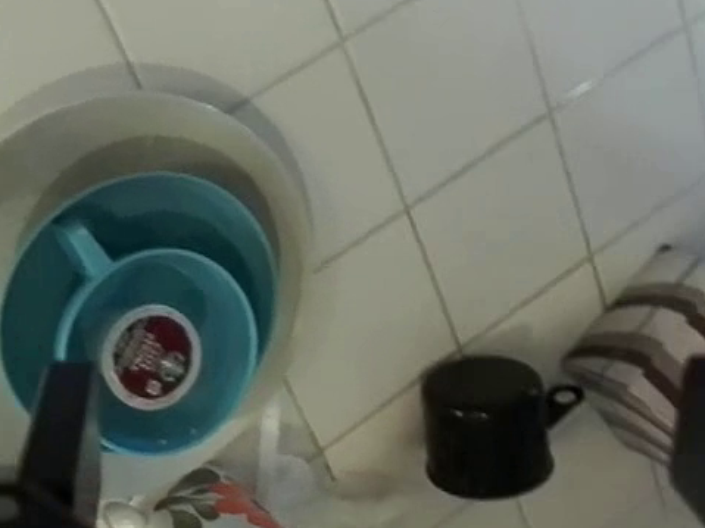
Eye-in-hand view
- viewer distance to point (318, 69): 58 centimeters
- more distant: point (371, 508) or point (78, 113): point (371, 508)
- camera range to point (155, 284): 51 centimeters
- d(point (685, 194), point (108, 419)): 43 centimeters
- point (685, 194)/point (108, 419) closer to camera: point (108, 419)
- camera depth of point (36, 113): 50 centimeters
